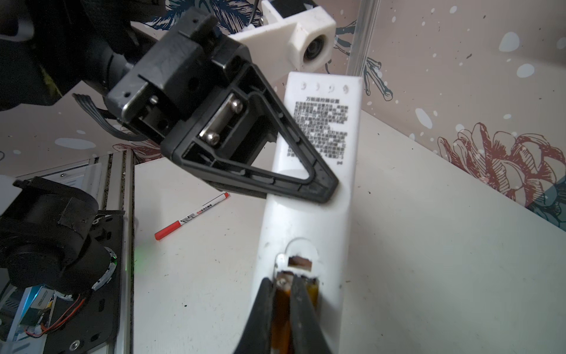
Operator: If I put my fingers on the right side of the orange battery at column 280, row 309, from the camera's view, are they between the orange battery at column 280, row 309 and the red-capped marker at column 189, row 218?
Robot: no
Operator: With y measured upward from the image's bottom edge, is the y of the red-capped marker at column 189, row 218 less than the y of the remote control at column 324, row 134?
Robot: yes
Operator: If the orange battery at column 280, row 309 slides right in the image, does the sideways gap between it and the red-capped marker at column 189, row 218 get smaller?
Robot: no
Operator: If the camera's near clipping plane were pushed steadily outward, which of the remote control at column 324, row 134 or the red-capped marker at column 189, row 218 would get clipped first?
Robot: the remote control
